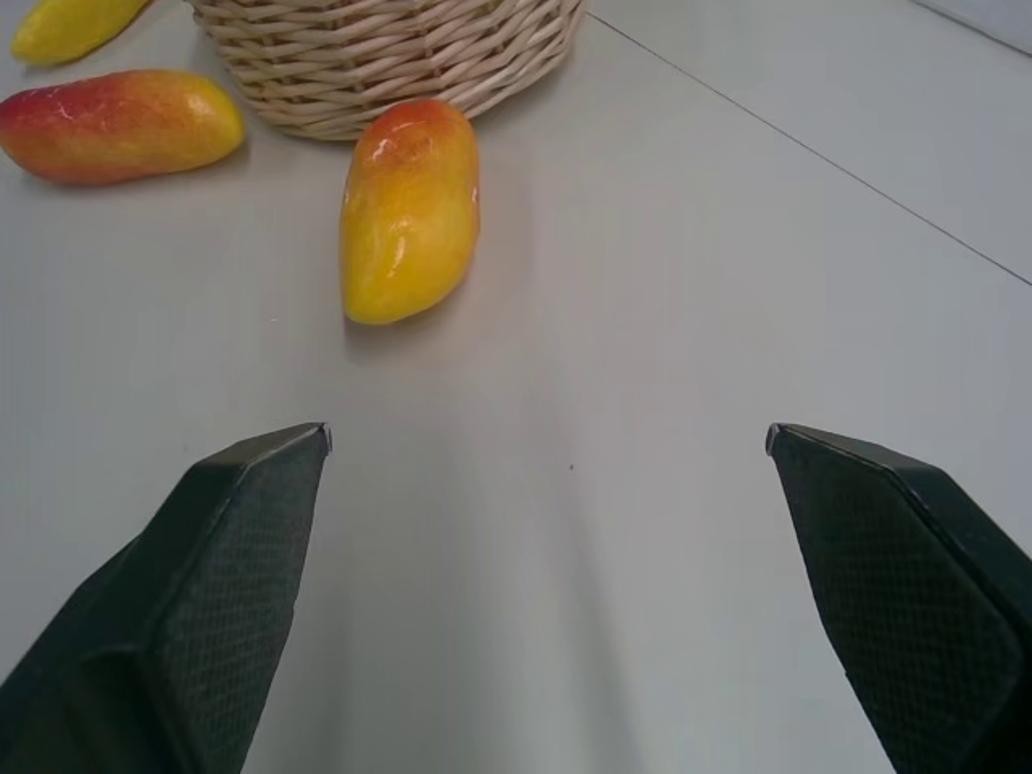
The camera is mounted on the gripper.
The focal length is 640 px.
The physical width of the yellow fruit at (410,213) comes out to 0.052 m.
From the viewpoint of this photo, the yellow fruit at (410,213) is 0.233 m away.
